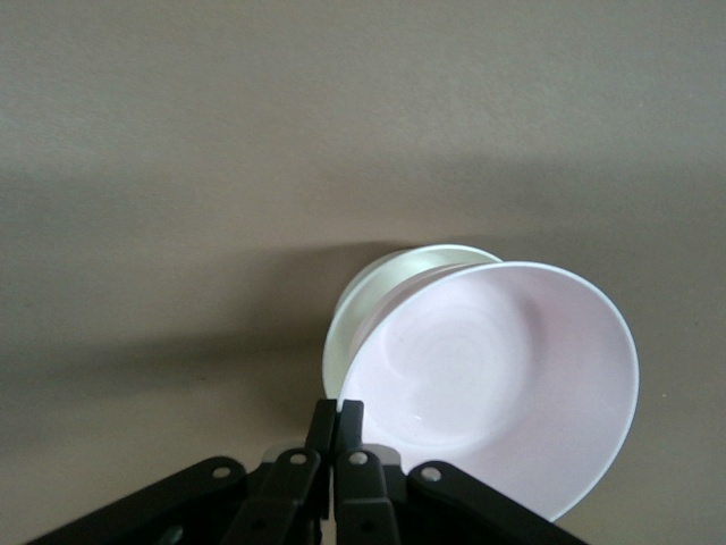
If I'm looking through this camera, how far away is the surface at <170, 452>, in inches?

It's roughly 10 in from the lens.

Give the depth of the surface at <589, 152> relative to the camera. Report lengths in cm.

It's 26 cm away.

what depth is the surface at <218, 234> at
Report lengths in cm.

Approximately 23 cm.

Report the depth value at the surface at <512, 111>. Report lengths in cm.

Roughly 24 cm from the viewpoint.

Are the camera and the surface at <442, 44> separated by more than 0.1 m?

yes

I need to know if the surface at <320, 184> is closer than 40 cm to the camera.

yes

